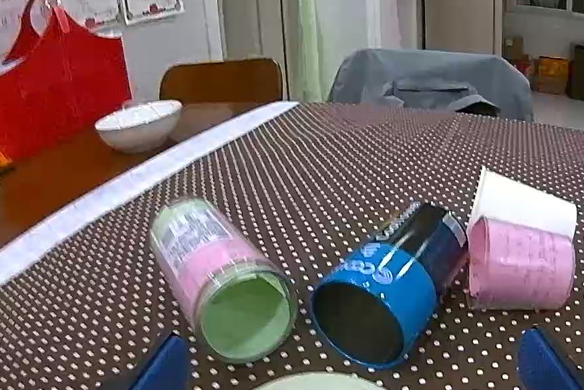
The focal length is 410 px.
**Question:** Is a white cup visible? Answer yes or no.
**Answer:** Yes

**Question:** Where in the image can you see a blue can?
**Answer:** [385, 291]

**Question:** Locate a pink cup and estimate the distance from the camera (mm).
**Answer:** [522, 265], 248 millimeters

